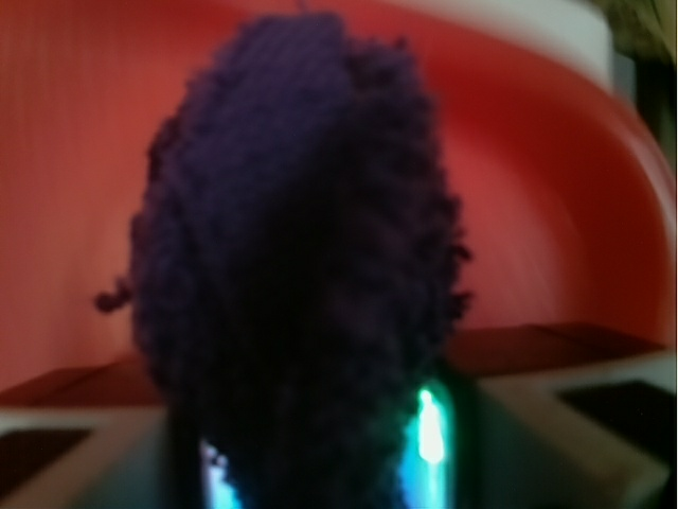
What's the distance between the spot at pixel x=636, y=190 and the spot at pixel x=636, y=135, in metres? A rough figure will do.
roughly 0.01 m
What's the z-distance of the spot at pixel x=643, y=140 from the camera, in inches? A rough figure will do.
Approximately 3 in.
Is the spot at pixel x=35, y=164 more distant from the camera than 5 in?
no
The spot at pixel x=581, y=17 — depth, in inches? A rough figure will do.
Looks like 4 in.
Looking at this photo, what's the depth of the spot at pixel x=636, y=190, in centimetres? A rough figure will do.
Depth: 7 cm.
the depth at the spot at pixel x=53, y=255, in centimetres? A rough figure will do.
Around 7 cm.
